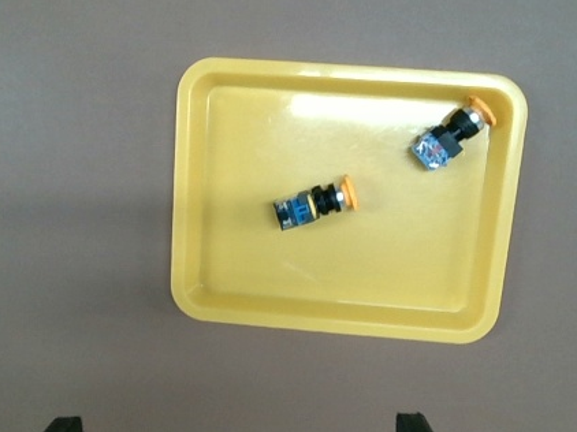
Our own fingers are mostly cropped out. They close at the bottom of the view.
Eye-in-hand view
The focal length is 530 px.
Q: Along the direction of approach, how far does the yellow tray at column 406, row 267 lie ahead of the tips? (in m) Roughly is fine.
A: 0.38 m
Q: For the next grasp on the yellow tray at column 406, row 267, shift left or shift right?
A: Right
